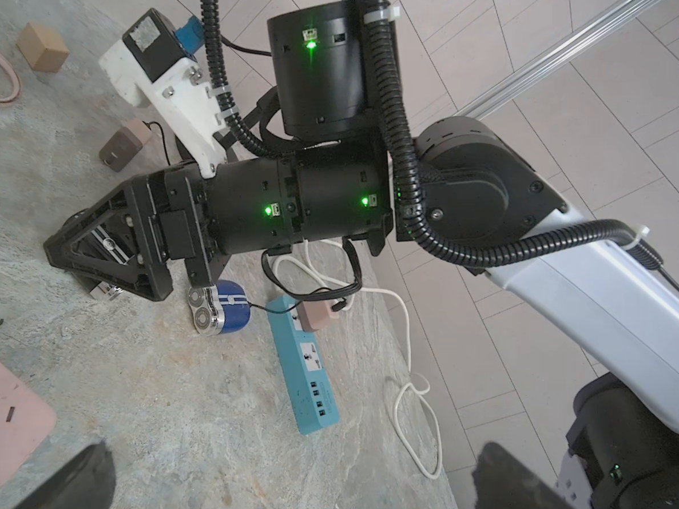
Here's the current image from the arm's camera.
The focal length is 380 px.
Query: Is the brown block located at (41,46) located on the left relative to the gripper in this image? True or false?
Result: True.
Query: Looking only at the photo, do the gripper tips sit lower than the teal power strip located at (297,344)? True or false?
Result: True.
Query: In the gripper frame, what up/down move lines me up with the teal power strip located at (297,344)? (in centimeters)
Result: Down: 22.4 cm.
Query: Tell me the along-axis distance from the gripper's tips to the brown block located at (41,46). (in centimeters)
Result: 32.9 cm.
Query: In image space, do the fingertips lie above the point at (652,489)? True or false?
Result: True.
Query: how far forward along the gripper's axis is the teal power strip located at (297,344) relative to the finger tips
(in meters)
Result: 0.294 m.
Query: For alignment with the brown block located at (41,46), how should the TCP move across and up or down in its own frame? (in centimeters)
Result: Left: 23.2 cm / up: 7.7 cm.
